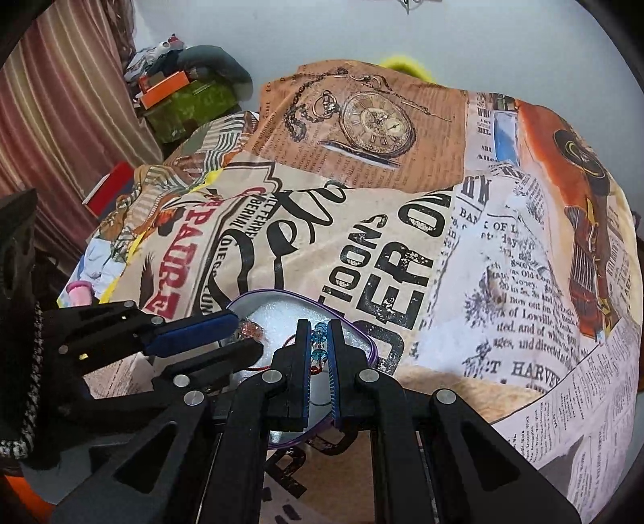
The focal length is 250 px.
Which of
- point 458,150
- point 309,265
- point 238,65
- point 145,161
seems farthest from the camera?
point 145,161

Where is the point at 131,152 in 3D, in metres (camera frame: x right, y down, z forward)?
(-1.192, -0.744, 1.179)

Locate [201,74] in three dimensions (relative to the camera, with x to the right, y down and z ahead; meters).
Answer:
(-0.623, -1.070, 0.972)

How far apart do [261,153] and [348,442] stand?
39.6cm

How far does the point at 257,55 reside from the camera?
100.8 centimetres

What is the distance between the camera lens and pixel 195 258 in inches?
8.57

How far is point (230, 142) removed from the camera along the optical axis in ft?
2.493

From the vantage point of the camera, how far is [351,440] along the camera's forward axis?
0.121 metres

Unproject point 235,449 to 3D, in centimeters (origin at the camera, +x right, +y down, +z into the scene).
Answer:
(-2.0, 4.6, 4.8)

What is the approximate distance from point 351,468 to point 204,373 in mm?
93

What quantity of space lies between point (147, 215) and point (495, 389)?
81.4 cm

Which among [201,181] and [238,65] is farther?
[238,65]

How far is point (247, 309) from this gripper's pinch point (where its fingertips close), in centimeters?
5.7

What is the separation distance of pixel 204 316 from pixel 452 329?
6.11 inches

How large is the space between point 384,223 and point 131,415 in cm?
20.3

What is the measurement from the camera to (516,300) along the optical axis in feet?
0.428

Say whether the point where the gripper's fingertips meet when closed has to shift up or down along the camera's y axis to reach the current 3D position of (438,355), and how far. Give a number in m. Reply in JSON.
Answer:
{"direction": "down", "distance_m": 0.021}

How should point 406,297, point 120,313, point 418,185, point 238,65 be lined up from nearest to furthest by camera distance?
point 120,313, point 406,297, point 418,185, point 238,65

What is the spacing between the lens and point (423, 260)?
175 millimetres

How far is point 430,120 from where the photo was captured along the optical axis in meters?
0.363

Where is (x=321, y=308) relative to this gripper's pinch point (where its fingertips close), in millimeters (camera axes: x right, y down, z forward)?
(4, -11, 19)

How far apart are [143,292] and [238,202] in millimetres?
143

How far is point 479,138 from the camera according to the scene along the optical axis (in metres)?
0.347

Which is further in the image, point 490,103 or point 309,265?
point 490,103

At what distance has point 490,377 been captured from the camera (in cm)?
10.9

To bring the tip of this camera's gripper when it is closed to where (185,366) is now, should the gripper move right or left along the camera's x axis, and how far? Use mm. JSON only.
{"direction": "left", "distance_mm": 60}

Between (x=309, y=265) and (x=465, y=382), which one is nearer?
(x=465, y=382)
